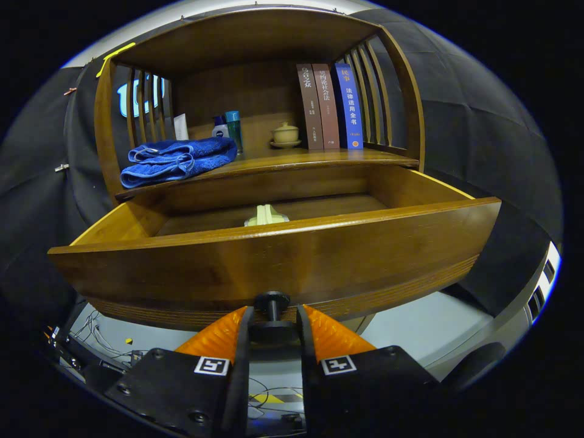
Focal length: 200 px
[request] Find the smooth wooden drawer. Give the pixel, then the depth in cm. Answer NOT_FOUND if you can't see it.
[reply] (273, 255), 11.9 cm
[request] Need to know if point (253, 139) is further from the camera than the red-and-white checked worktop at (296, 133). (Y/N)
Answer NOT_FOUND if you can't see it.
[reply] NOT_FOUND
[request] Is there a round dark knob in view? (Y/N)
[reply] Y
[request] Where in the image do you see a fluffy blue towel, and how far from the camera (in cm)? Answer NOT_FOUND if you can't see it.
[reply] (178, 159), 25.2 cm
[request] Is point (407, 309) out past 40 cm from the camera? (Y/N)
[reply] Y
